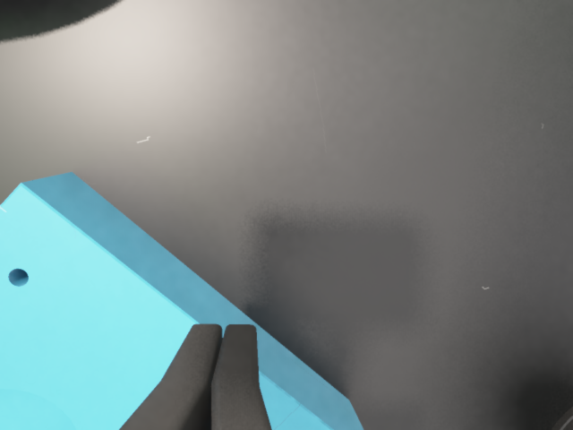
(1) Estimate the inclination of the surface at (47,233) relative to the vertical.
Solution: roughly 90 degrees
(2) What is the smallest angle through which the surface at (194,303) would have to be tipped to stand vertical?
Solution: roughly 0 degrees
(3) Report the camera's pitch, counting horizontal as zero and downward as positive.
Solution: roughly 77 degrees
